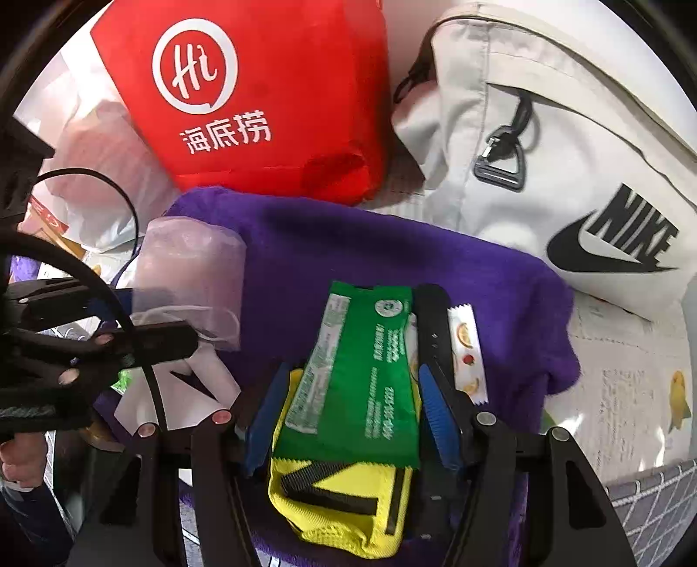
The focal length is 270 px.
Input: Taking the green snack packet at (366, 362) as the reference, how far behind it is the small fruit-print sachet at (466, 349) in depth? Answer in a sentence.
Output: Subtracting the depth of the green snack packet at (366, 362) from that of the small fruit-print sachet at (466, 349) gives 2.5 cm.
Input: Please compare the spot at pixel (472, 264) and the yellow fabric pouch at (340, 510) and say which is nearer to the camera. Answer in a sentence.
Output: Of the yellow fabric pouch at (340, 510) and the spot at pixel (472, 264), the one nearer the lens is the yellow fabric pouch at (340, 510).
Input: Which one is closer to the lens, the spot at pixel (460, 263) or the grey backpack at (566, 175), in this image? Answer in a sentence.
Output: Of the two, the spot at pixel (460, 263) and the grey backpack at (566, 175), the one nearest the camera is the grey backpack at (566, 175).
Input: Along the viewing direction, how far away is the spot at pixel (411, 286)? Answer in a sentence.
Output: The spot at pixel (411, 286) is at a depth of 17.5 cm.
Input: camera to the spot at pixel (235, 274) distance pls
Answer in a sentence.
Output: The image puts the spot at pixel (235, 274) at a depth of 18.9 cm.
Input: What is the true 3D distance from the small fruit-print sachet at (466, 349) to the spot at pixel (235, 274)? Answer in a sentence.
Output: The straight-line distance between the small fruit-print sachet at (466, 349) and the spot at pixel (235, 274) is 17.0 cm.
Input: The spot at pixel (290, 72) — depth? Answer in a sentence.
Output: The camera sees the spot at pixel (290, 72) at a depth of 11.6 cm.
Input: Estimate depth: the spot at pixel (421, 251). Answer in a sentence.
Output: The camera is separated from the spot at pixel (421, 251) by 17.0 cm.
